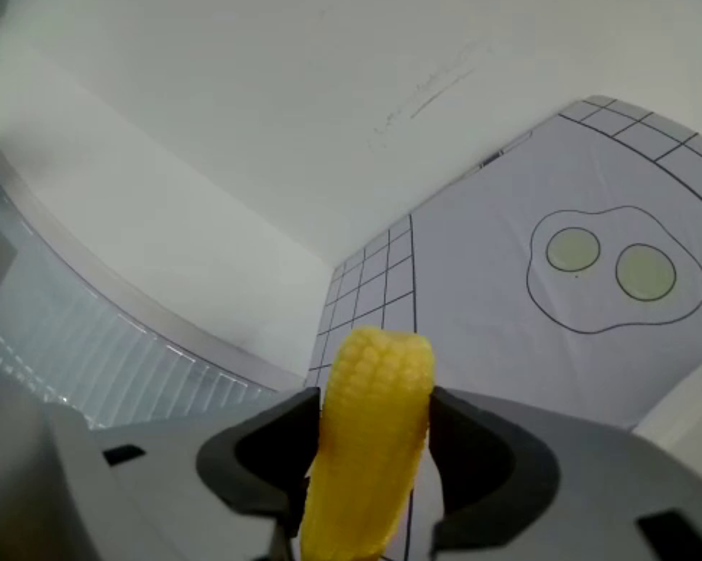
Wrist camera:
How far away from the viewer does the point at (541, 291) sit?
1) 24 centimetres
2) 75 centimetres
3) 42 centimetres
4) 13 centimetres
4
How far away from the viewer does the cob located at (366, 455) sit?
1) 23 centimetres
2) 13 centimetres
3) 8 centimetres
3
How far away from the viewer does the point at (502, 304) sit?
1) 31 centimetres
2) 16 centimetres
2
